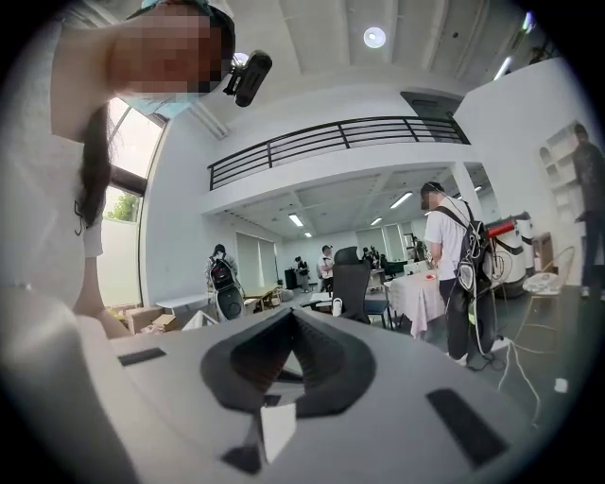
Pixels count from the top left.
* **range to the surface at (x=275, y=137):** 2.53 m
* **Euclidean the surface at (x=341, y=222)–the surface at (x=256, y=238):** 2.89 m
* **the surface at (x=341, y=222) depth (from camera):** 4.58 m
